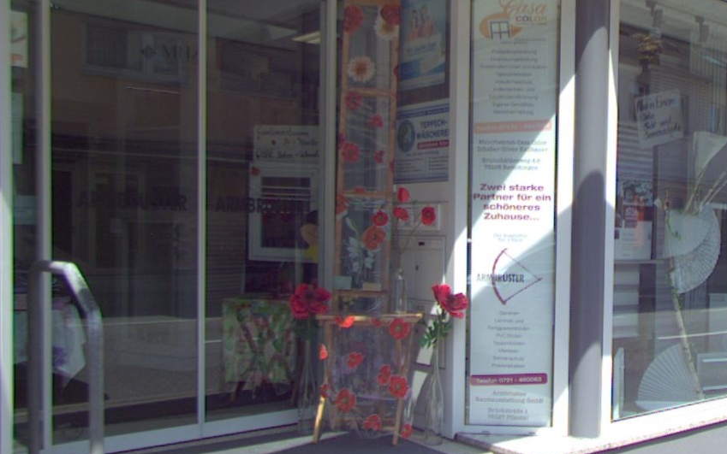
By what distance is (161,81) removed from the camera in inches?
277

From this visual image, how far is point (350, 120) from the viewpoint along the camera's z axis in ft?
15.8

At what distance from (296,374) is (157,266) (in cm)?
262

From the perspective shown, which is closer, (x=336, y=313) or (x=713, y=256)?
(x=336, y=313)

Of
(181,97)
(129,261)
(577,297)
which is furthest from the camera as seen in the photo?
(129,261)

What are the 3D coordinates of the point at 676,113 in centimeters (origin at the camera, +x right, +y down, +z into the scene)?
(197, -70, 518)

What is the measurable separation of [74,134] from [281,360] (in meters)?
3.61

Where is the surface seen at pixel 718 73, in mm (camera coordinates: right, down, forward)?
(2468, -1043, 5680)

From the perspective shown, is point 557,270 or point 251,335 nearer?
point 557,270

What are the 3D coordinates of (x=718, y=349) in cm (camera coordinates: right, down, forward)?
(239, 80, 543)

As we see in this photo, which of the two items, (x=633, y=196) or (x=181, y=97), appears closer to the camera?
(x=633, y=196)

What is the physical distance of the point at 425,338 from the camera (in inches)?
167

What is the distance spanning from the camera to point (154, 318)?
7223mm

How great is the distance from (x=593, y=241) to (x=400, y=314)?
108cm

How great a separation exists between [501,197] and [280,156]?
1834 millimetres

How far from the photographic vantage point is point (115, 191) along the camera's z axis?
164 inches

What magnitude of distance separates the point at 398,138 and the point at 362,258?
0.71m

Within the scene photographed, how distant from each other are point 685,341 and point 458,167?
1.93m

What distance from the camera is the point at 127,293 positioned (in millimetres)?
7375

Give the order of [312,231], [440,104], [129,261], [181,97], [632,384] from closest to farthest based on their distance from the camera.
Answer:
[440,104] → [312,231] → [632,384] → [181,97] → [129,261]

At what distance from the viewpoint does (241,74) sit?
269 inches

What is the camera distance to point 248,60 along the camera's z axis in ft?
25.6

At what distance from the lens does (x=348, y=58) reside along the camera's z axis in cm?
473
